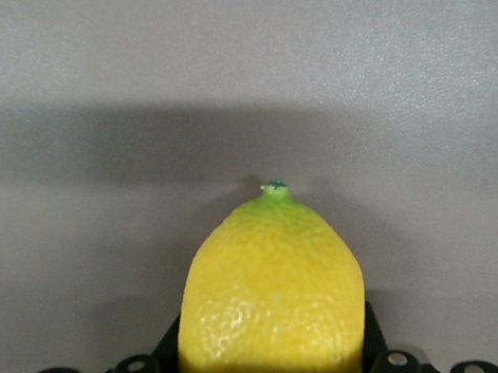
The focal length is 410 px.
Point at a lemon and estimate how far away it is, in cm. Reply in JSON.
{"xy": [271, 337], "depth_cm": 10.0}
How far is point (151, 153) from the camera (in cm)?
15.0
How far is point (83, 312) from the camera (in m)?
0.159
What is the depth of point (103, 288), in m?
0.158
